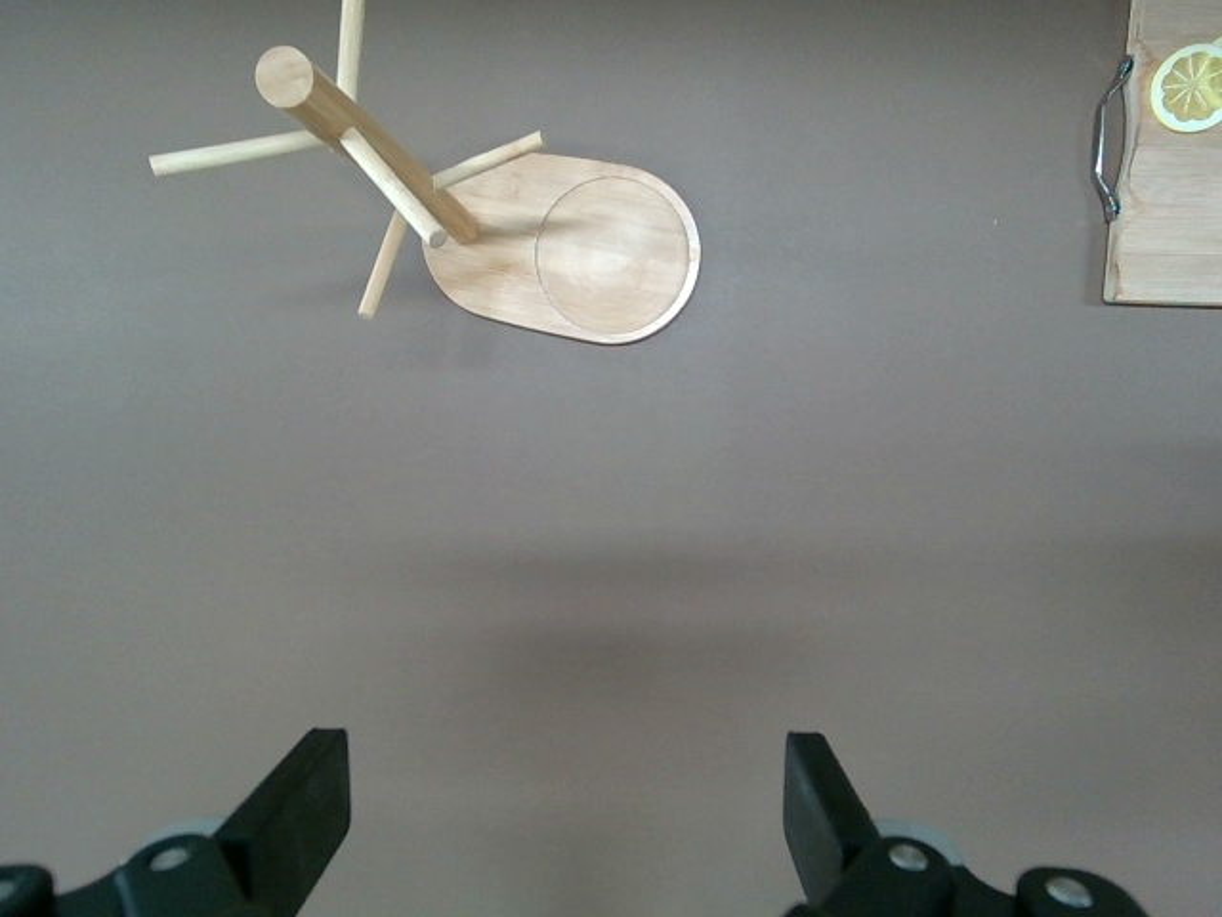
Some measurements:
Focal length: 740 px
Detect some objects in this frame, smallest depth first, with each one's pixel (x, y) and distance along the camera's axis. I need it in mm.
wooden serving tray: [1165, 237]; 541 mm
wooden serving tray: [590, 251]; 571 mm
wooden mug rack: [516, 234]; 574 mm

